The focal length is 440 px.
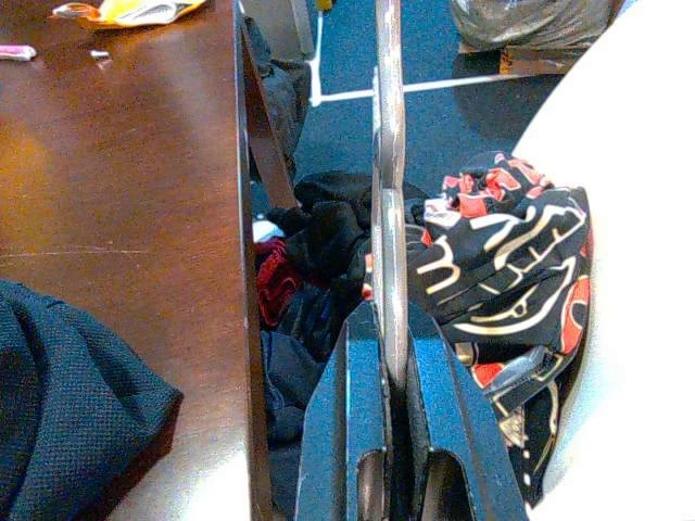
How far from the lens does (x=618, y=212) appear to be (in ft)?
0.96

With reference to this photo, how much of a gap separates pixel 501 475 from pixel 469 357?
0.947 ft

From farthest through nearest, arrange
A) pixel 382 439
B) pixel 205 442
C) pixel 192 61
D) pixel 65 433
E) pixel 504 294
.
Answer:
pixel 192 61
pixel 504 294
pixel 205 442
pixel 65 433
pixel 382 439

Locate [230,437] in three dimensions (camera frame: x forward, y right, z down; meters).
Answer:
(0.157, -0.041, 0.065)

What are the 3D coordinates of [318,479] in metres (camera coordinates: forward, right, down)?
(0.063, -0.004, 0.032)

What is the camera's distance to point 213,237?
229 millimetres

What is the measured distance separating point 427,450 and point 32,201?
0.30m

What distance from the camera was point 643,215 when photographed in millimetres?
265

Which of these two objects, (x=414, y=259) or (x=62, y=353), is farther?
(x=414, y=259)

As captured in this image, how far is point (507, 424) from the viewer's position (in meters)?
0.32

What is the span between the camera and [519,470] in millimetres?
295

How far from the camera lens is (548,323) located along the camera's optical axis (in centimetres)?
31.6

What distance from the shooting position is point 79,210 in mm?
261

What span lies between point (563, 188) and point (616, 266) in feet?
0.31

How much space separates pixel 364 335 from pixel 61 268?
20.8cm

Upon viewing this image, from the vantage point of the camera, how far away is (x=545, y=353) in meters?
0.32

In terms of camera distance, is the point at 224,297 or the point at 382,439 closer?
the point at 382,439
